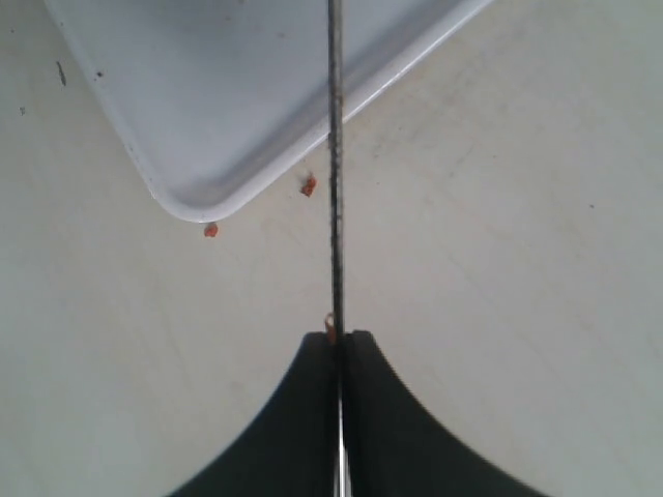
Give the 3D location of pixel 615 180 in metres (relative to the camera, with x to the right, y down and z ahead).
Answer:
(0.098, -0.016, 0.176)

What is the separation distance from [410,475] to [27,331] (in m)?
0.272

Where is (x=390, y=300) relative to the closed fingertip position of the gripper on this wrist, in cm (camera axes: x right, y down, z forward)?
(2.3, -0.5, 8.4)

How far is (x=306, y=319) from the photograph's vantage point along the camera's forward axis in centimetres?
21.7

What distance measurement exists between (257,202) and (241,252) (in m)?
0.023

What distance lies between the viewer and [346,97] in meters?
0.207

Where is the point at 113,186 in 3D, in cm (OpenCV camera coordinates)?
(-10.8, -2.0, 25.6)

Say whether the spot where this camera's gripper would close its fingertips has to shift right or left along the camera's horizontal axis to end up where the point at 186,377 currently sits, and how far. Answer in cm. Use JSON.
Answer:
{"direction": "left", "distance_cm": 6.8}

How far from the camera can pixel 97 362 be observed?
257 millimetres

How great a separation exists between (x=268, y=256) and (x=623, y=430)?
0.146 metres

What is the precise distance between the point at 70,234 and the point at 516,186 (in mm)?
217

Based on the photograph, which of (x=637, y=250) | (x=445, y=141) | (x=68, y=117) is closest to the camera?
(x=637, y=250)

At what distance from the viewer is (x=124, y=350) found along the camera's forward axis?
25.1 cm

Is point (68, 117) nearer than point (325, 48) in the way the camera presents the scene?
No

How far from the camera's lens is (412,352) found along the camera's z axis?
0.657 ft

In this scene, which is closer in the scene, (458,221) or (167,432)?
(458,221)

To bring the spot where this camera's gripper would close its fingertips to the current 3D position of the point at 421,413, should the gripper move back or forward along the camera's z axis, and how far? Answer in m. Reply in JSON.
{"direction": "back", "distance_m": 0.039}

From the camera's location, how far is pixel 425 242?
0.654 feet

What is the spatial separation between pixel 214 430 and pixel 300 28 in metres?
0.181

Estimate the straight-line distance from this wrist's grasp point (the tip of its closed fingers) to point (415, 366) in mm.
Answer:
88

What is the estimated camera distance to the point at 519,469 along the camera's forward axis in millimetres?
185

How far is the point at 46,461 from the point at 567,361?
258 mm

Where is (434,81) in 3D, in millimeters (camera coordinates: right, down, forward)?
(41, -57, 199)

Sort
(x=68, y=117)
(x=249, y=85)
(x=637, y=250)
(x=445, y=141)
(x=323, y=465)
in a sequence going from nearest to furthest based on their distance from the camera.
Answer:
(x=323, y=465) < (x=637, y=250) < (x=445, y=141) < (x=249, y=85) < (x=68, y=117)

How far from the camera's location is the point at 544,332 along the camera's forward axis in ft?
0.602

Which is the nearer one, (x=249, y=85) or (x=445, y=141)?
(x=445, y=141)

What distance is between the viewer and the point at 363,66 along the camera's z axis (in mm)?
208
